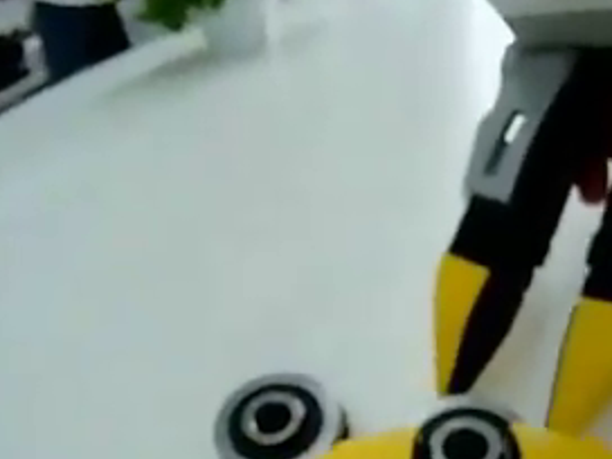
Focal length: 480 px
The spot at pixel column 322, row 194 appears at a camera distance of 29.4 cm.
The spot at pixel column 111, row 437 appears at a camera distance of 16.8 cm.
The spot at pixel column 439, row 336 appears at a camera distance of 14.7 cm.
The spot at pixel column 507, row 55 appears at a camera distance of 15.7 cm.
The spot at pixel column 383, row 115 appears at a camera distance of 39.0 cm.
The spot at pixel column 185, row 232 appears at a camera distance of 28.9 cm.
